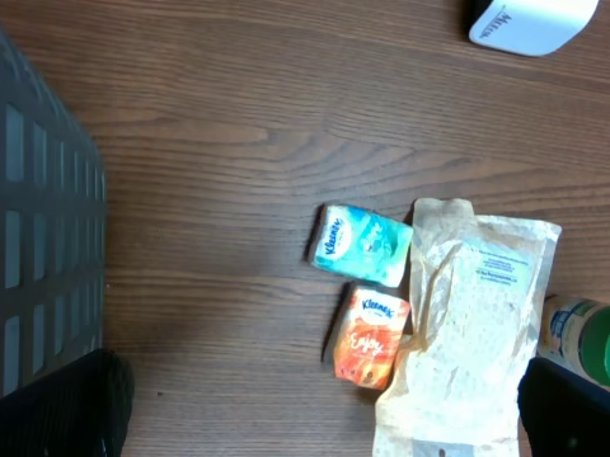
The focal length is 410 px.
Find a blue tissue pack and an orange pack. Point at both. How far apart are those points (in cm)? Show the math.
Blue tissue pack: pixel (361, 245), depth ≈ 32.7 cm
Orange pack: pixel (375, 312), depth ≈ 33.3 cm
Difference across the image ≈ 5.6 cm
Depth difference = 33.3 - 32.7 = 0.6 cm
Distance = √(difference across the image² + depth difference²) = √(5.6² + 0.6²) = 5.6 cm
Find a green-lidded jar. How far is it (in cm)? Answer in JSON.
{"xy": [609, 340], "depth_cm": 31.1}
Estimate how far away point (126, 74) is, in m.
0.319
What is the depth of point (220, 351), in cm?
33.5
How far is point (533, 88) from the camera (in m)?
0.392
